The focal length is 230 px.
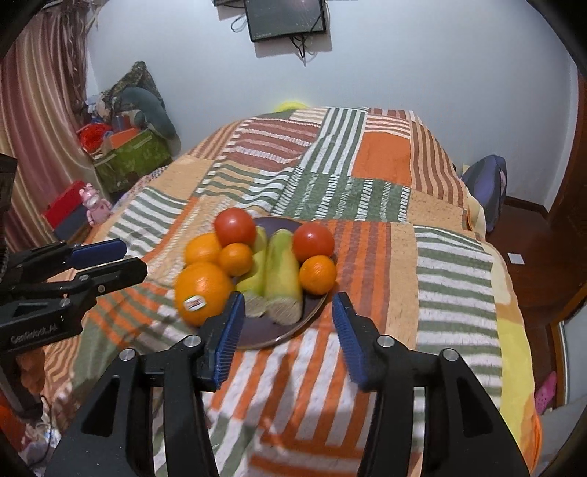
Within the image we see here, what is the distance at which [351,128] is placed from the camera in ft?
1.57

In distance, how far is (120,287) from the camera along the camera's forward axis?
0.12 metres

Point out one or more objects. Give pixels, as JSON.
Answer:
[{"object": "dark screen", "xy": [285, 19]}]

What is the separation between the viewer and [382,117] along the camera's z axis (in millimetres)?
494

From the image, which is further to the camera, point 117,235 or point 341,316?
point 117,235

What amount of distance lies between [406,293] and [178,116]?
168.4 centimetres

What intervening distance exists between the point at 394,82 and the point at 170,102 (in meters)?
1.43

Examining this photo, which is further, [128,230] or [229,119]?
[229,119]

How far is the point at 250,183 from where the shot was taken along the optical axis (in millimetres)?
422

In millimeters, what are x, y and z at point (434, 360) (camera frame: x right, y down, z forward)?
(56, 44, 63)

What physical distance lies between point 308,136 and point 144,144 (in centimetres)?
132.7

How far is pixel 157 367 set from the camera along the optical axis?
0.06 metres

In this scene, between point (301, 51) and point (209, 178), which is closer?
point (209, 178)

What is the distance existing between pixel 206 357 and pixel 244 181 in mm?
392

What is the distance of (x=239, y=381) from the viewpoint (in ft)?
0.57

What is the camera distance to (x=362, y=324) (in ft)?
0.29

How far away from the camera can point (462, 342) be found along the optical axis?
164mm

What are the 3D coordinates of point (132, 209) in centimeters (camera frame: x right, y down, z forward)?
(-31.6, -6.9, 38.3)
